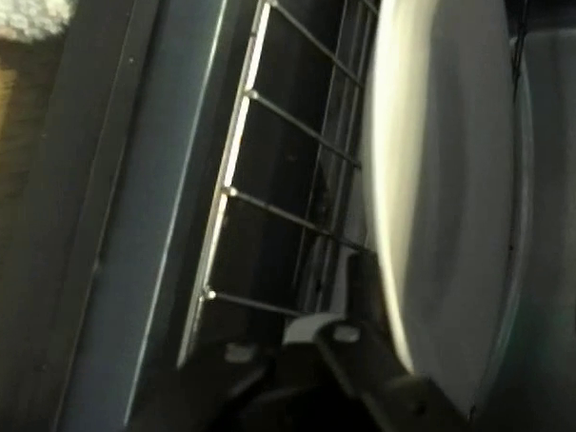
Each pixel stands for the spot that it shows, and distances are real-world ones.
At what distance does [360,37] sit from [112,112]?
0.152m

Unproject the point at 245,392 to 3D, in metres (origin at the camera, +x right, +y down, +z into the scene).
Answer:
(-0.006, 0.027, 0.109)

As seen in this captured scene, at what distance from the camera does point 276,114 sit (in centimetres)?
26.9

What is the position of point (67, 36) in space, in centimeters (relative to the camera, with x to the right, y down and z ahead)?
(-5.8, -4.8, 19.3)

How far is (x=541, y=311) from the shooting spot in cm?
34.8

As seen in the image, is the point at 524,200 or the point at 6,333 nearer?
the point at 6,333

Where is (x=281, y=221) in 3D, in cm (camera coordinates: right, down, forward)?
(-0.2, 0.2, 27.3)

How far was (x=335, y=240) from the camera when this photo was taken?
29.3cm

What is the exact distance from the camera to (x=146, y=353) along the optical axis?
0.622 feet

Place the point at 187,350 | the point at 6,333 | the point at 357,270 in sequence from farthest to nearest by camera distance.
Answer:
the point at 187,350
the point at 6,333
the point at 357,270

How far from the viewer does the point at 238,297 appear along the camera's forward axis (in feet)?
0.824

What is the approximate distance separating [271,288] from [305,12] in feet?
0.379

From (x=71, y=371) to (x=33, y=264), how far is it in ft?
0.104

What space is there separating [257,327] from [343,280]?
4.5 cm

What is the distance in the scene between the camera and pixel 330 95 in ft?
0.975

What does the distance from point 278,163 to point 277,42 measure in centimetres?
4.8

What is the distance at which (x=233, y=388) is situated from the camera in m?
0.109

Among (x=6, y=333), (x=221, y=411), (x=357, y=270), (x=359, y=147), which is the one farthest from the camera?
(x=359, y=147)

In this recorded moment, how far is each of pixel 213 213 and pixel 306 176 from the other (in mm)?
87

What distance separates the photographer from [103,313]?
19.5 centimetres

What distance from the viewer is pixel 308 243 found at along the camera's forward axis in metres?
0.284

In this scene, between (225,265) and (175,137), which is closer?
(175,137)

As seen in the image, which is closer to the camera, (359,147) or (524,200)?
(359,147)
